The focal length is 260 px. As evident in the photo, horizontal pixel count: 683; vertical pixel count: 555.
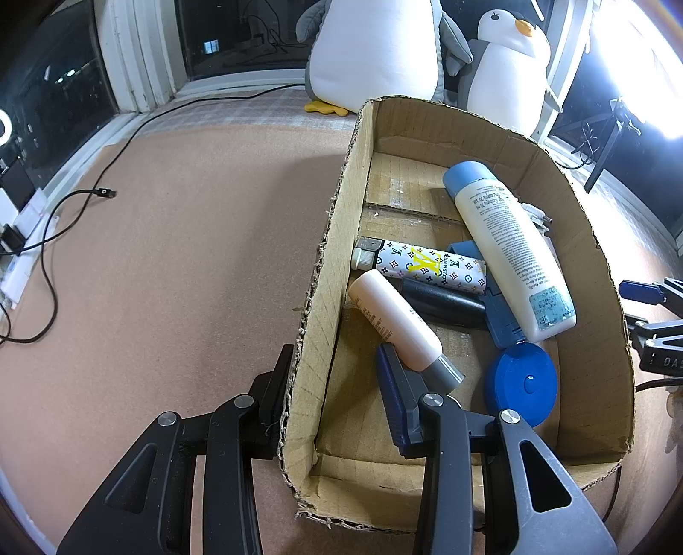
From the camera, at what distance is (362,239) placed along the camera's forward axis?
0.156 metres

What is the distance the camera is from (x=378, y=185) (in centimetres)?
19.3

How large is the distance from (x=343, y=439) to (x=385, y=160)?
0.708 ft

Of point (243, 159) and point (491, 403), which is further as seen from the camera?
point (243, 159)

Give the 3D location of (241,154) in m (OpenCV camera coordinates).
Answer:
(-0.093, -0.128, 0.226)

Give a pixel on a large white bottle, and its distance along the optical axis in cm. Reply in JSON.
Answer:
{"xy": [510, 252], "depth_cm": 12.6}

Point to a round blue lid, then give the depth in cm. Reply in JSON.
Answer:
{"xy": [523, 384], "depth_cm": 10.6}

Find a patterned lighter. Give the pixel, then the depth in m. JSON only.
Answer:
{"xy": [427, 267], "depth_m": 0.142}

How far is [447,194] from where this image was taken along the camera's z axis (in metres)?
0.194

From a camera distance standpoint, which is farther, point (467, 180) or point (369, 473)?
point (467, 180)

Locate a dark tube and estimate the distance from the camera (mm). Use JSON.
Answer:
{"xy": [444, 301], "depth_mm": 134}

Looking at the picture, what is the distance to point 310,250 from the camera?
0.552 feet

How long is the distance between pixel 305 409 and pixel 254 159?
0.730ft

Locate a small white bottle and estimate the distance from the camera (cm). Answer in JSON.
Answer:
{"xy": [395, 320], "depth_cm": 11.8}

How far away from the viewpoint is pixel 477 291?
13.6cm

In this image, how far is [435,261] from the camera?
0.143 metres

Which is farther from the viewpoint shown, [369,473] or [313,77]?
[313,77]

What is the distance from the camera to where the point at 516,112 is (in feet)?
0.733

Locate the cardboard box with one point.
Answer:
(325, 308)

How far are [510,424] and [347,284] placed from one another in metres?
0.108

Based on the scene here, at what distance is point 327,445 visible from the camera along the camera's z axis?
4.21 inches

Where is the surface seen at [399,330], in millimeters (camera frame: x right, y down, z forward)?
(29, 21, 117)
